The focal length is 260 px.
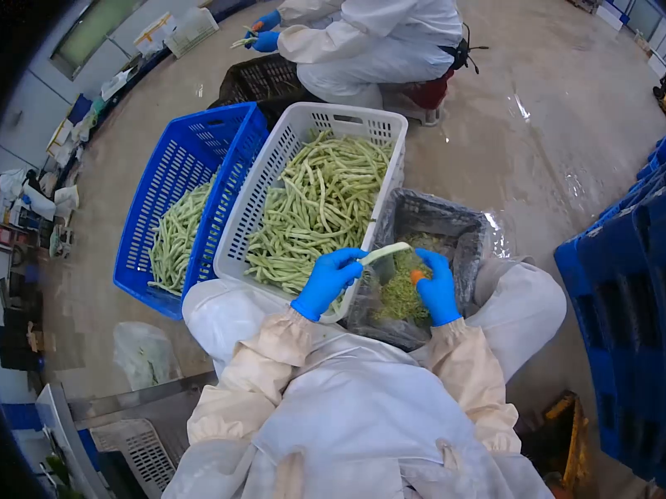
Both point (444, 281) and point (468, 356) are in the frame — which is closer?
point (468, 356)

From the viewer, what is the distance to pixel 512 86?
2.540ft

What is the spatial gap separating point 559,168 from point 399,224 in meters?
0.699

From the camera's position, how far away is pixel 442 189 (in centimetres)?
82.1

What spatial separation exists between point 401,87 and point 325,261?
2.370ft

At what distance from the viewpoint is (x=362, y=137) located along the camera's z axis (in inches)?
29.24

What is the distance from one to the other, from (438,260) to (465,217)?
0.918ft

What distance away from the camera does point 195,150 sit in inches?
36.00

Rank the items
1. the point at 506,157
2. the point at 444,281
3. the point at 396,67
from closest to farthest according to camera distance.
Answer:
1. the point at 444,281
2. the point at 396,67
3. the point at 506,157

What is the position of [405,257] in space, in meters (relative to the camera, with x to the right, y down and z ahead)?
(0.223, 0.024, 0.768)

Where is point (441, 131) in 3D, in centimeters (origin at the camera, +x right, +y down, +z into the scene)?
(39.9, -46.0, 83.8)

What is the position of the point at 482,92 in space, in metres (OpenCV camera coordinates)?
(0.618, -0.708, 0.822)

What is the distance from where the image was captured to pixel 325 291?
38.6 centimetres

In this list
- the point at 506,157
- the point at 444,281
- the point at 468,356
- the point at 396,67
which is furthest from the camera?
the point at 506,157

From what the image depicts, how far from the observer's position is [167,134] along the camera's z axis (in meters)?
0.758

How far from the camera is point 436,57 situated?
55.9 centimetres

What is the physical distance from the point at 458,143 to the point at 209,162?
1028 millimetres

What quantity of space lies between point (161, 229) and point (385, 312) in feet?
2.733

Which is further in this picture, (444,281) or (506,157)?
(506,157)

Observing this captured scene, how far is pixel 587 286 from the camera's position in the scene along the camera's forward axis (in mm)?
469

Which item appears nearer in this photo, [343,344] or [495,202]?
[343,344]

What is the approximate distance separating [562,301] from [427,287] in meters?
0.253

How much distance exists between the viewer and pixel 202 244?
58.6 cm
